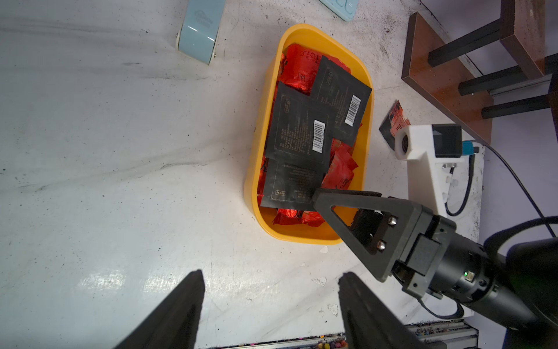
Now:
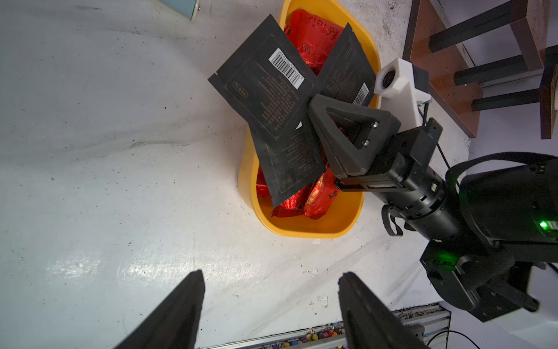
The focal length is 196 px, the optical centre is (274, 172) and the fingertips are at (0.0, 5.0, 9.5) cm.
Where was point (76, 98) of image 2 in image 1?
[121, 132]
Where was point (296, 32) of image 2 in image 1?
[292, 63]
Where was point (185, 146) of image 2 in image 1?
[204, 166]
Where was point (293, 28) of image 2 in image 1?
[289, 60]
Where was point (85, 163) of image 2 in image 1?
[127, 182]
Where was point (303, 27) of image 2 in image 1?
[298, 59]
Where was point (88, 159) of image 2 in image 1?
[129, 179]
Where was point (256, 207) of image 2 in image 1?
[258, 215]
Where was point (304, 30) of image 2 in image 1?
[299, 62]
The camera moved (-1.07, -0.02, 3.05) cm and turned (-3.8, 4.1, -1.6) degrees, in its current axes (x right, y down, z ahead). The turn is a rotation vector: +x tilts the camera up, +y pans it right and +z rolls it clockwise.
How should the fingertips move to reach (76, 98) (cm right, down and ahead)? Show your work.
Match in image 1: (121, 132)
Lens distortion: small
Without the rotation = (121, 132) rotated by (3.8, -4.1, 1.6) degrees = (96, 110)
Shift in x = 96 - 76 = 20 px
Pixels from centre = 96 - 274 = -178 px
Depth = (focal length * move right - pixels from centre * move ahead) / shift = (196 * (-1.07) - (-178) * 3.05) / 20 = (-209.72 - (-542.9)) / 20 = 333.18 / 20 = 16.7 cm
Right of the camera ~ -16.9 cm
Down from the camera ~ -5.9 cm
From the fingertips = (right, down, depth) - fingertips = (-16.9, -5.9, 16.7) - (0.0, 5.0, 9.5) = (-16.9, -10.9, 7.2) cm
Between the fingers? no
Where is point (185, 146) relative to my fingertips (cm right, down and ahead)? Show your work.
Match in image 1: (204, 166)
Lens distortion: small
Without the rotation = (204, 166) rotated by (3.8, -4.1, 1.6) degrees = (188, 150)
Shift in y = 150 - 146 = 4 px, too small to triangulate
Depth ~ 20.4 cm
Right of the camera ~ -9.3 cm
Down from the camera ~ -2.5 cm
From the fingertips = (right, down, depth) - fingertips = (-9.3, -2.5, 20.4) - (0.0, 5.0, 9.5) = (-9.3, -7.5, 10.9) cm
Between the fingers? no
